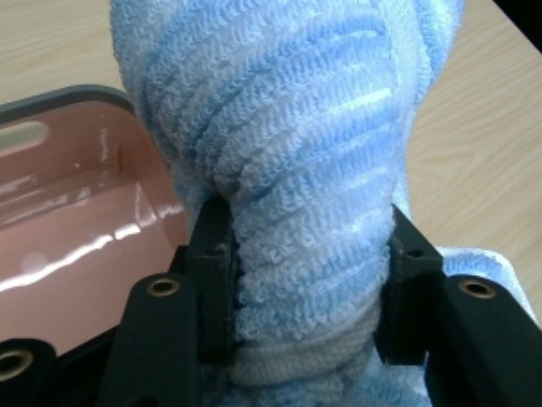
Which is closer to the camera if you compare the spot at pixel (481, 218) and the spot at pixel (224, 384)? Should be the spot at pixel (224, 384).
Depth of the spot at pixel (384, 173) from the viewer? About 3 inches from the camera.
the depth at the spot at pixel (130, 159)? The depth is 11 inches.
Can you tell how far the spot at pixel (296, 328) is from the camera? 3 inches.
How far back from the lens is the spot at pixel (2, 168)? It's 9 inches away.
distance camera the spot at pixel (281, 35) It's roughly 3 inches from the lens.
